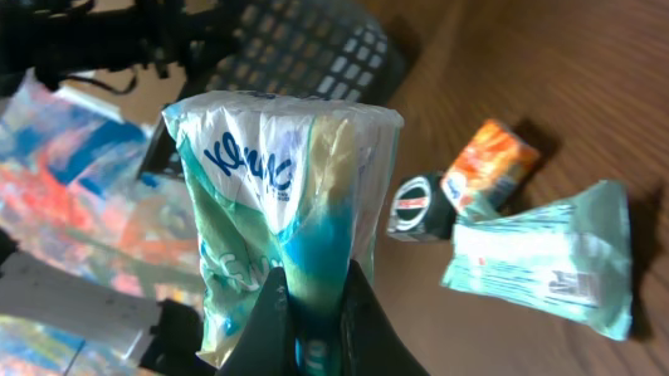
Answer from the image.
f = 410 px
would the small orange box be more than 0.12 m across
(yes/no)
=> No
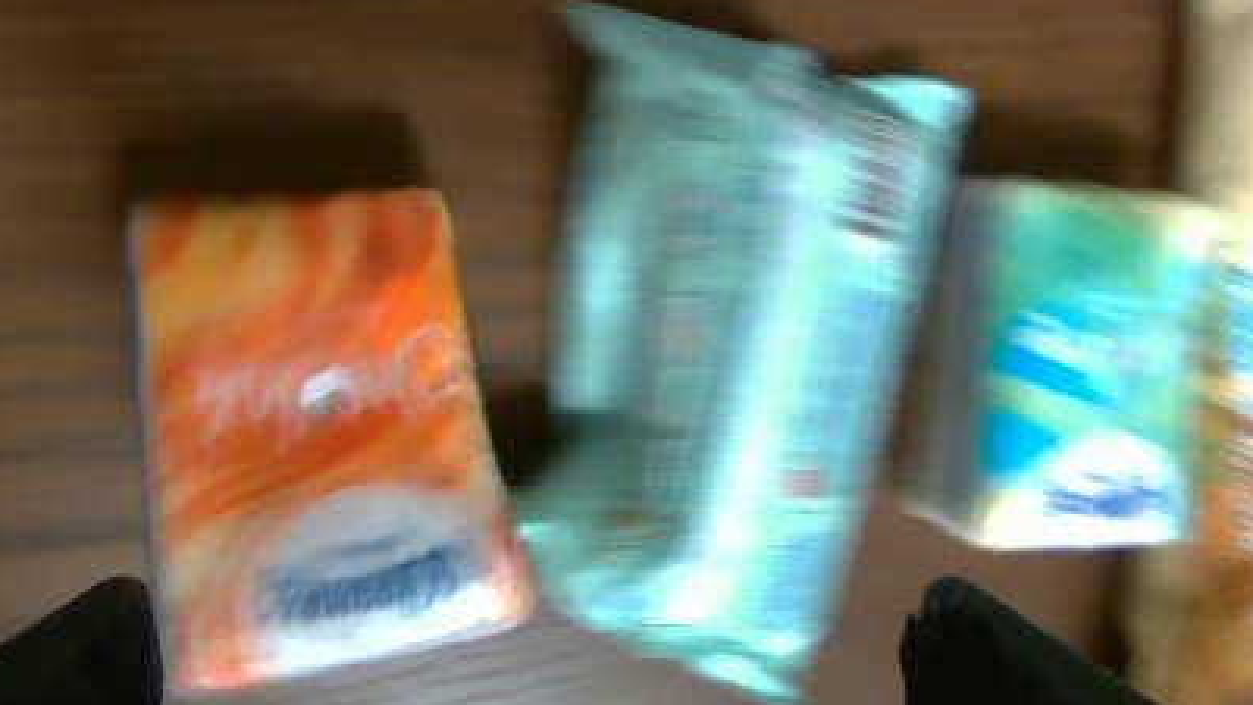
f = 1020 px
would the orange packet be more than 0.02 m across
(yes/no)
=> Yes
